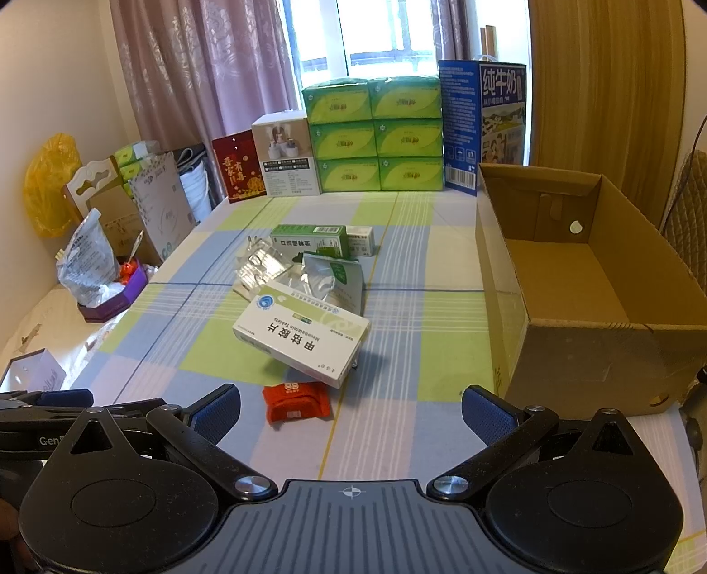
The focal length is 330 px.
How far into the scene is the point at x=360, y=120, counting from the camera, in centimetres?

60.8

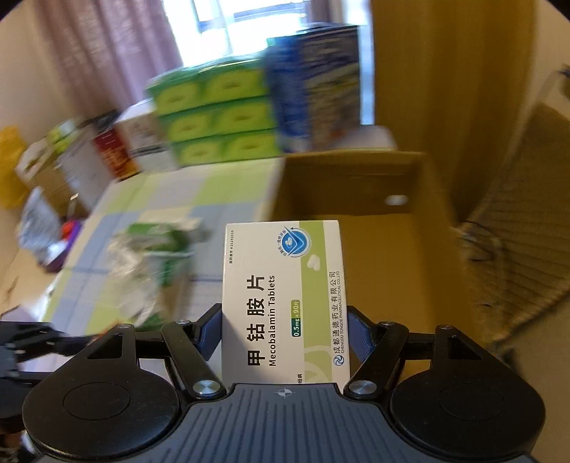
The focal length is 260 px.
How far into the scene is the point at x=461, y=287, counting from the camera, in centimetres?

23.3

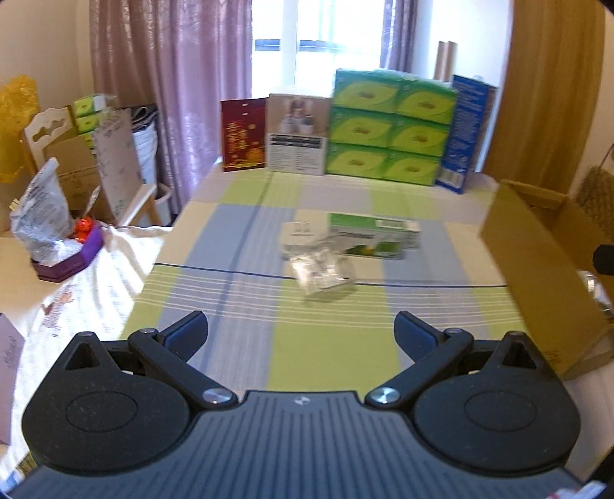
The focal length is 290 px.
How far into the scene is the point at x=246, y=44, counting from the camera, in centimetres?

116.5

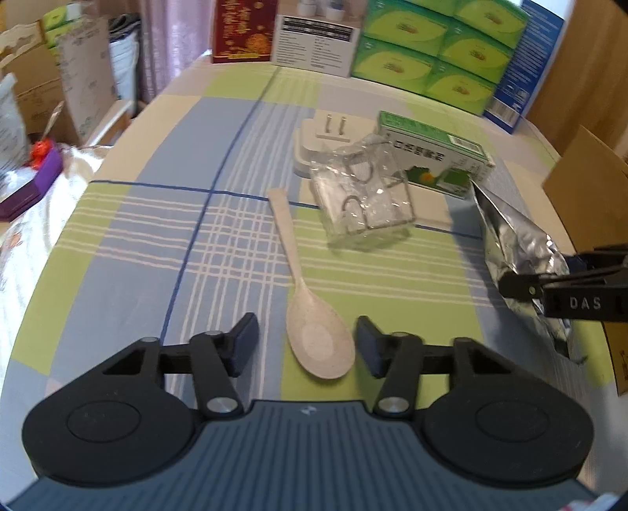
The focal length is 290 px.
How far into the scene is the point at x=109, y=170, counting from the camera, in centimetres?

22.5

